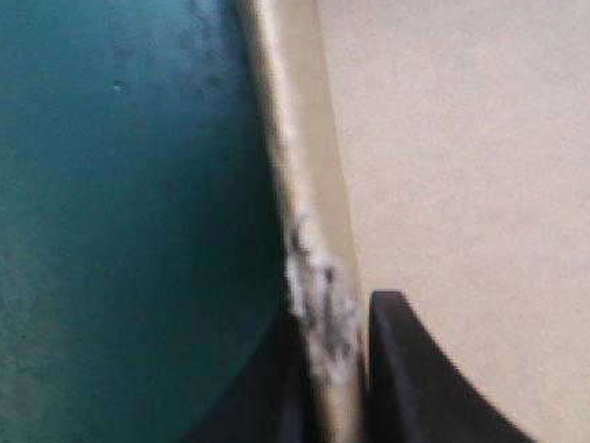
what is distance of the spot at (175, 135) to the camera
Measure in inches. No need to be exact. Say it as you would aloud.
seven inches
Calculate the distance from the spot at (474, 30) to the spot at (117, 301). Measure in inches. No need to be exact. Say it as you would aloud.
five inches
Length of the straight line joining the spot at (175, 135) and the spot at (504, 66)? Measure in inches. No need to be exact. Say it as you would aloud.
three inches
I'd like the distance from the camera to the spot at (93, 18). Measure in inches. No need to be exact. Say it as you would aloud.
seven inches
